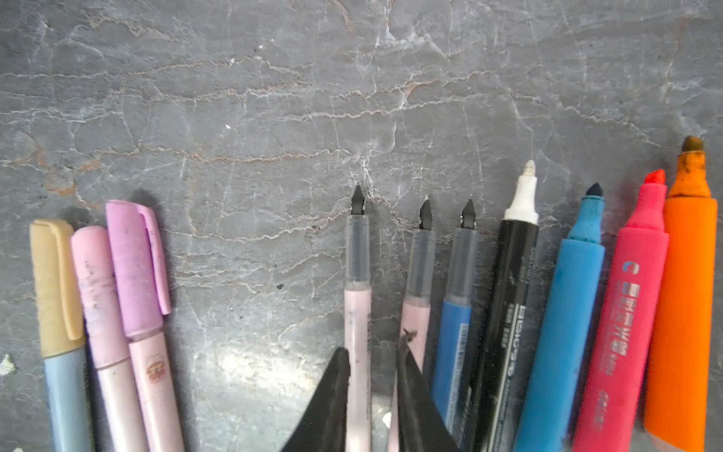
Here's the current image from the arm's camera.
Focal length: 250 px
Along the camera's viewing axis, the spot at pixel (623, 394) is 10.0 centimetres out.
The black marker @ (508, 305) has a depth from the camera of 10.3 centimetres.
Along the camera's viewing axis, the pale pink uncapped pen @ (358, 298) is 11.1 centimetres out.
